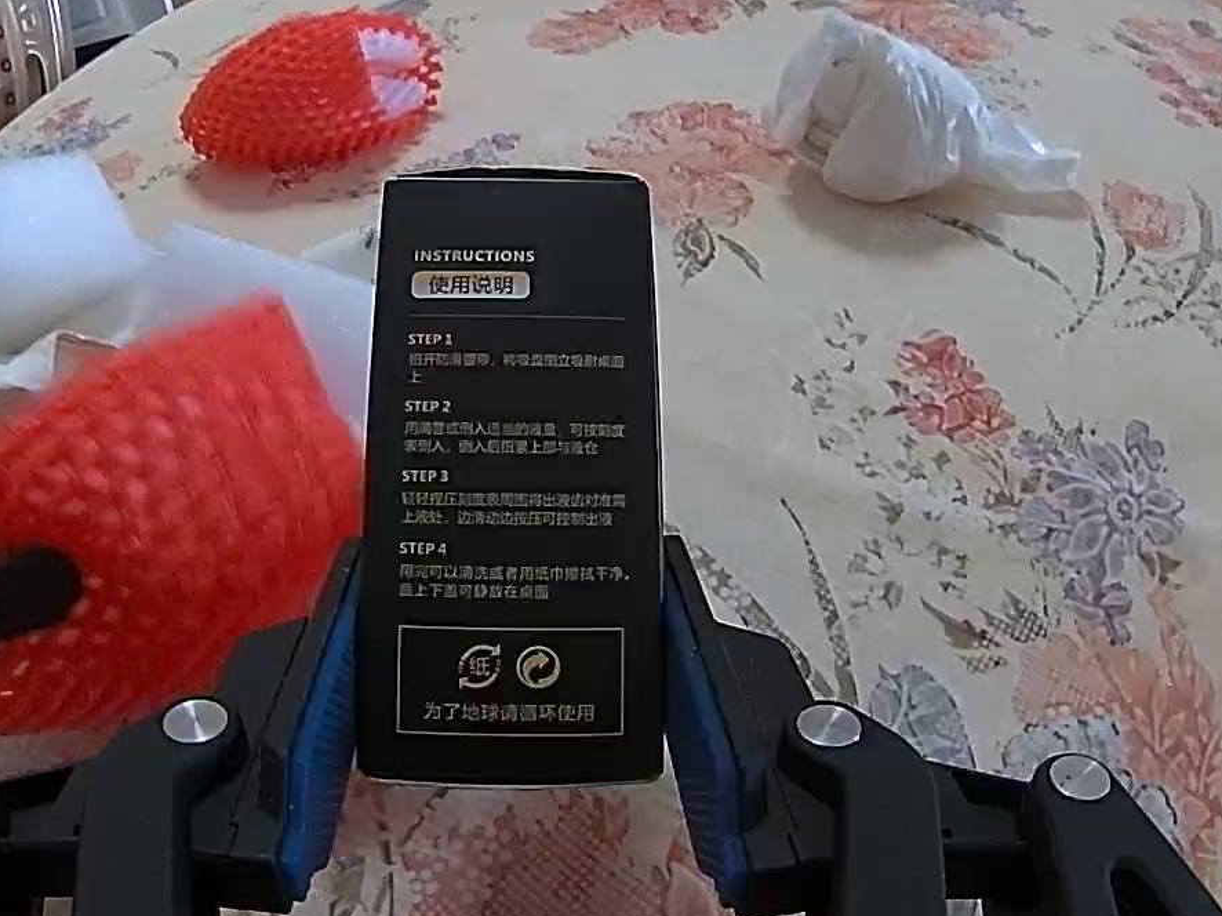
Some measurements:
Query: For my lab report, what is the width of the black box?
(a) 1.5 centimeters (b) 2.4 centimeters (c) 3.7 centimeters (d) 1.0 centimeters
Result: c
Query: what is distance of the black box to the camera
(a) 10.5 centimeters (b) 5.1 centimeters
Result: a
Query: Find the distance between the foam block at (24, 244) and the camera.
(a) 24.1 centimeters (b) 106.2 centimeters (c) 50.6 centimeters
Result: a
